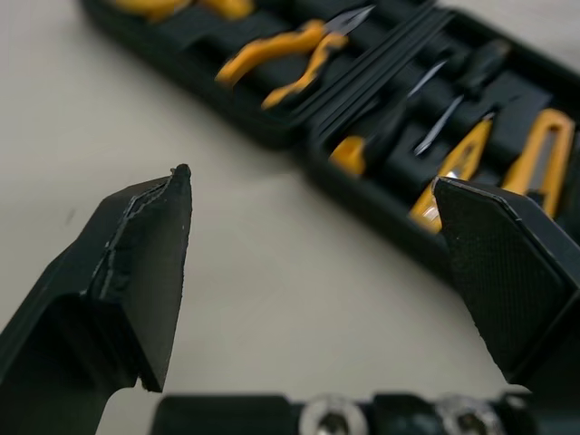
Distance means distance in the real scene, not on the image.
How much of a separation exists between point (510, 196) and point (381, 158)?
14.2 centimetres

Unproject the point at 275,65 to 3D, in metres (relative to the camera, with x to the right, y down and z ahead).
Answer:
(-0.010, -0.100, 0.237)

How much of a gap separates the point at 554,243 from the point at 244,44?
237 millimetres

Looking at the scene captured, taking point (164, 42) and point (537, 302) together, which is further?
point (164, 42)

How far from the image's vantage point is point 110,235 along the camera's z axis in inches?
2.42

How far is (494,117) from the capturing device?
25.3cm

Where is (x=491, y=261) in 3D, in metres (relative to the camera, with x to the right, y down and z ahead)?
(0.041, 0.009, 0.073)

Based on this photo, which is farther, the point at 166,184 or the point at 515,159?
the point at 515,159

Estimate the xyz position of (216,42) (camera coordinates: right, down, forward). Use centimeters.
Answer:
(-5.2, -12.1, 24.6)

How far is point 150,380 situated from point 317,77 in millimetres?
216

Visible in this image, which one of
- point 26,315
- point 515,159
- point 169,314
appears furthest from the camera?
point 515,159

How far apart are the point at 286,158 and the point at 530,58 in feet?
0.742

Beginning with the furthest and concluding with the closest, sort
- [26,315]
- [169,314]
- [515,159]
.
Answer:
[515,159]
[169,314]
[26,315]

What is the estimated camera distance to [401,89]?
246 millimetres

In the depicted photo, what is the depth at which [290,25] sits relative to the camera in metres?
0.280

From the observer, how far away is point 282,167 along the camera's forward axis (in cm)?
21.1

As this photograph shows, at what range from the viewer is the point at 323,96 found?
0.738ft

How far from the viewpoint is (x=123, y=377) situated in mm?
64

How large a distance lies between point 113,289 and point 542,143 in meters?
0.277

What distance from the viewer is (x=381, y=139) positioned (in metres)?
0.208

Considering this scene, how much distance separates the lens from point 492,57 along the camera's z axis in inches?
11.15

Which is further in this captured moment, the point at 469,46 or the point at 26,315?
the point at 469,46

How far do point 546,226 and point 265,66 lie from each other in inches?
8.15
